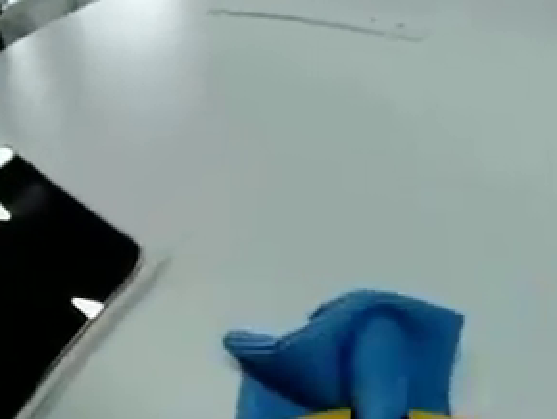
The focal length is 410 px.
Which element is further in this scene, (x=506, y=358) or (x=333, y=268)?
(x=333, y=268)

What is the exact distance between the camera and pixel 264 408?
12.4cm

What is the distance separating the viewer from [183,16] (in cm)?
50.8

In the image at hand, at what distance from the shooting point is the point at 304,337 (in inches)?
4.75

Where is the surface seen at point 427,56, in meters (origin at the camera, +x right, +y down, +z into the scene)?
(0.130, -0.143, 0.335)

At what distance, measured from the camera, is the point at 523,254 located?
160 millimetres

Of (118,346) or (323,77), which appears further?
(323,77)

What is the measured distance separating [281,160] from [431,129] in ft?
0.321

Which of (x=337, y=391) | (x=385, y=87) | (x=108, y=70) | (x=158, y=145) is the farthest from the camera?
(x=108, y=70)

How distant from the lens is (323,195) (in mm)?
203

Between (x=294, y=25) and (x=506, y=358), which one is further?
(x=294, y=25)

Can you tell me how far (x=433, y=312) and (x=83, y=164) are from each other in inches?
9.31

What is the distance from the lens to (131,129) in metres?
0.278

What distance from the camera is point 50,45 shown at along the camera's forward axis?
1.760 feet

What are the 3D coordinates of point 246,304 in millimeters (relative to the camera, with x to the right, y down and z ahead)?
(-13, 38, 160)

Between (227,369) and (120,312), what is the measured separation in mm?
57

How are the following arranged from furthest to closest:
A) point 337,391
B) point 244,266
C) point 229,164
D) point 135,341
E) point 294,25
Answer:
point 294,25
point 229,164
point 244,266
point 135,341
point 337,391

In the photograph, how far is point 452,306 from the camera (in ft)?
0.481

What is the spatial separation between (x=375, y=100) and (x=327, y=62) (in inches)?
3.19

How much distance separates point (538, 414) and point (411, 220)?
0.347 ft

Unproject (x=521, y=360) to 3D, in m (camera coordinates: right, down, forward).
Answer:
(0.089, 0.057, 0.124)

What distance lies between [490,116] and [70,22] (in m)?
0.749

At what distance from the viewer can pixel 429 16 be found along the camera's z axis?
0.436 m
